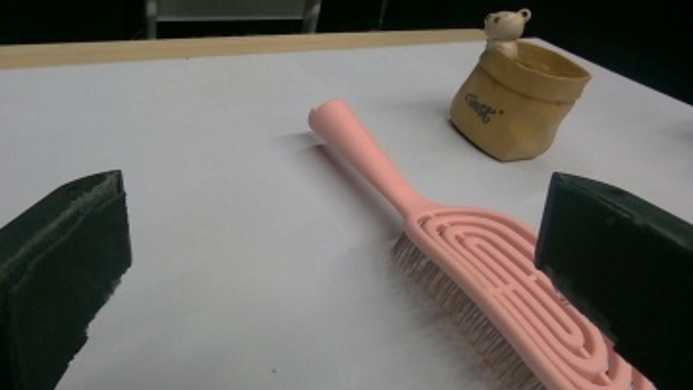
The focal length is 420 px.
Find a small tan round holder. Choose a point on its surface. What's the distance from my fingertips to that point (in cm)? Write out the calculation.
Where the fingertips would meet: at (330, 185), depth ≈ 11.4 cm
Small tan round holder: at (512, 103), depth ≈ 31.5 cm
Ahead = object depth - fingertip depth = 31.5 - 11.4 = 20.1 cm
Right of the fingertips ≈ 15.4 cm
Down from the fingertips ≈ -4.9 cm
Total distance = √(ahead² + right² + down²) = √(20.1² + 15.4² + (-4.9)²) = 25.8 cm
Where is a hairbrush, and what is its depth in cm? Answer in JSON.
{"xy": [464, 248], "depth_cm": 20.3}
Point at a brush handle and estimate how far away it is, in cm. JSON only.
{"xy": [336, 124], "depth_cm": 27.7}
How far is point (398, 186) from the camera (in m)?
0.244
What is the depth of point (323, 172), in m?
0.286
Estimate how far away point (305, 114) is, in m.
0.345
